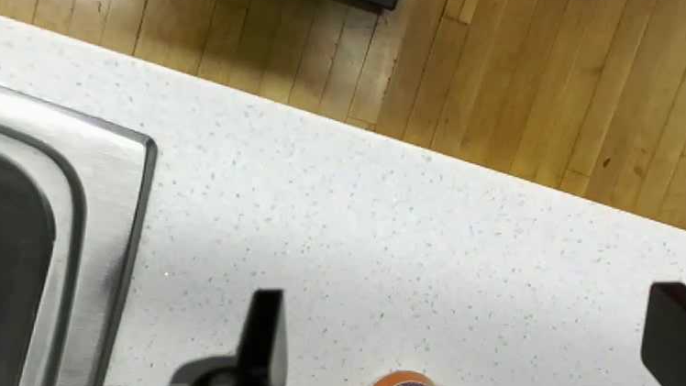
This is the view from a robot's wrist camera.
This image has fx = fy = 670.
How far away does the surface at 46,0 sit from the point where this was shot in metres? ~1.148 meters
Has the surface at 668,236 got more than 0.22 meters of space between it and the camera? yes
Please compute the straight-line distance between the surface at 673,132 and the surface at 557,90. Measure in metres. ~0.284 meters
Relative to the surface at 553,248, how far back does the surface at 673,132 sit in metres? ~0.964 meters
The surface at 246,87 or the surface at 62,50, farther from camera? the surface at 246,87
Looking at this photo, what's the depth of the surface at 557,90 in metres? ~1.381 meters
